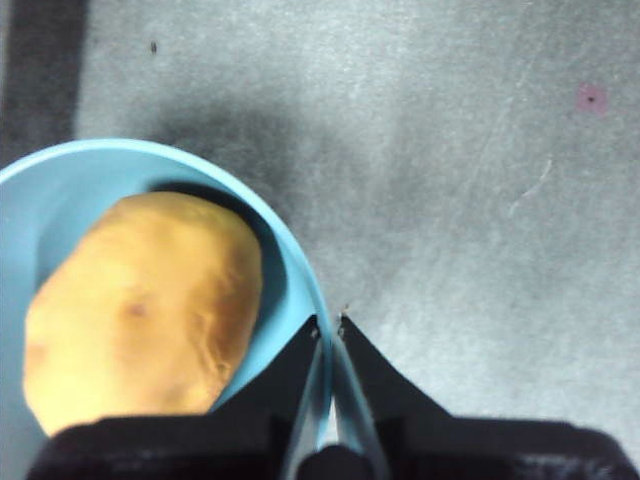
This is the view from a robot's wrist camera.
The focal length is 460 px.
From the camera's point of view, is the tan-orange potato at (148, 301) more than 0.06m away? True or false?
true

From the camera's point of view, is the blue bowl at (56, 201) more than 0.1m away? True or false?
true

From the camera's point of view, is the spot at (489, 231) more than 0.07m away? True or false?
true

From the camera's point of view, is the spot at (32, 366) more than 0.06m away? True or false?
true

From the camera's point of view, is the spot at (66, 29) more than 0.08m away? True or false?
true

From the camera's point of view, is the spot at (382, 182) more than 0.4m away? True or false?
false

